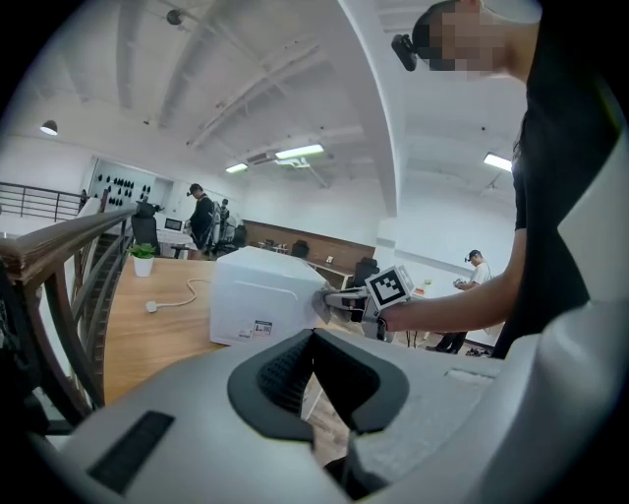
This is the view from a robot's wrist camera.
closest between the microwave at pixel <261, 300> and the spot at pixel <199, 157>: microwave at pixel <261, 300>
